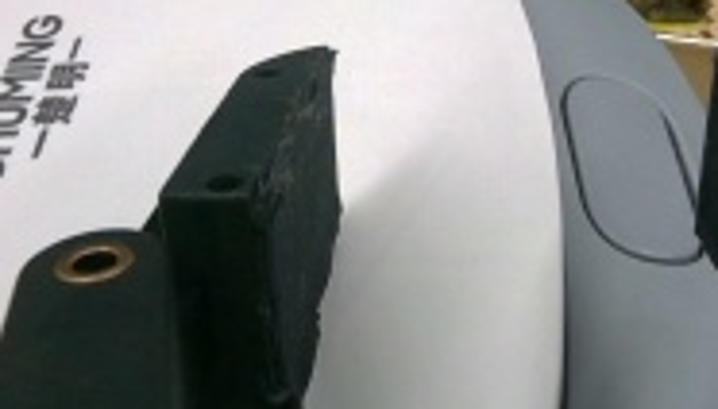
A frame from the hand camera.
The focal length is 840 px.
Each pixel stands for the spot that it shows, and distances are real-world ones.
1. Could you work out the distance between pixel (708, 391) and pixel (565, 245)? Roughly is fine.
3 centimeters
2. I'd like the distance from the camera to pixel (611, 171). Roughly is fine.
13 centimeters
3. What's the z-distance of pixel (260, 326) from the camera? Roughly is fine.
8 centimeters
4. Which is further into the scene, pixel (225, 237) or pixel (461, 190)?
pixel (461, 190)
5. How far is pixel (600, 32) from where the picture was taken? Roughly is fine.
16 centimeters
